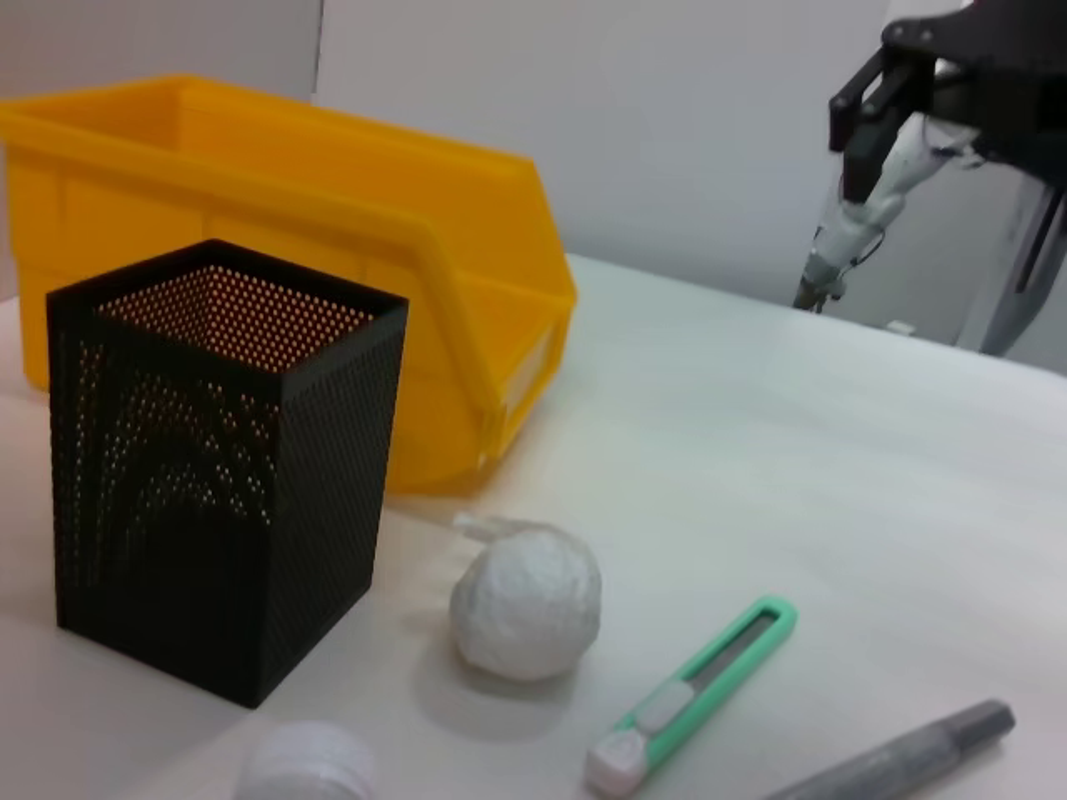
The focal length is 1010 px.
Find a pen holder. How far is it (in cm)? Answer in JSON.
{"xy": [224, 375], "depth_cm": 25.2}
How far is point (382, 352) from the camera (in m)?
0.298
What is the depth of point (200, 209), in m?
0.370
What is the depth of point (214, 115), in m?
0.486
